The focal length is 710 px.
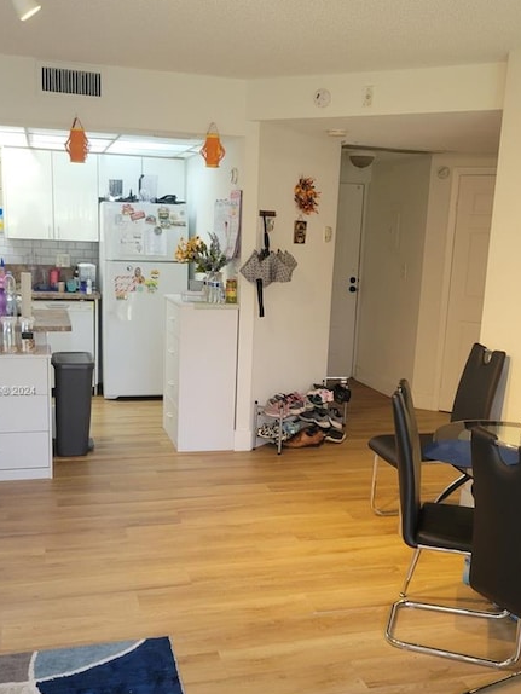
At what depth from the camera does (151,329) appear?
250 inches

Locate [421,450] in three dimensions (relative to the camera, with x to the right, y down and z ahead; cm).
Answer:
(71, 46, 313)

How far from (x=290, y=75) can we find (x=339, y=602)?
3212 millimetres

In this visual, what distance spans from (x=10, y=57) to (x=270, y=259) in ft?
6.61

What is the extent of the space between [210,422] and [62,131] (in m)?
2.18

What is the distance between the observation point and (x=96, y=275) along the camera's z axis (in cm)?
674

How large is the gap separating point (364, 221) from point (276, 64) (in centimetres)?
344

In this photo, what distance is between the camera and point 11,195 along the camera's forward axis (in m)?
6.34

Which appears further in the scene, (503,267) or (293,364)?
(293,364)

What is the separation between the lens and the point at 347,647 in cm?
266

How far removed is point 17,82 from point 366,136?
233 centimetres

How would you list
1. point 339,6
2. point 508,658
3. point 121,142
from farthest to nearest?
point 121,142 → point 339,6 → point 508,658

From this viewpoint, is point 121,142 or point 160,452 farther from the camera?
point 121,142

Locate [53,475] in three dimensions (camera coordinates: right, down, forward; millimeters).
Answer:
(-1289, 806, 4407)

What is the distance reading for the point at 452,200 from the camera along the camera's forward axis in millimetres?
6337

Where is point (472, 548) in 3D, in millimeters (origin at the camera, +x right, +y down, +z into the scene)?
(729, 694, 2408)

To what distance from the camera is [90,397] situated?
474cm

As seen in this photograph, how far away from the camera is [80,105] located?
4.59 metres

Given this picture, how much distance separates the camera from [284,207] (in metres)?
5.08

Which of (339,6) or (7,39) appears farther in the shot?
(7,39)

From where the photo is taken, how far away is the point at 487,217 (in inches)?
248

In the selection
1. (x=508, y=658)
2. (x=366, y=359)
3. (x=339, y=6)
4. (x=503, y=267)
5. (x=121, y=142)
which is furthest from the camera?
(x=366, y=359)

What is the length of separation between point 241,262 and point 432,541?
2.80 m
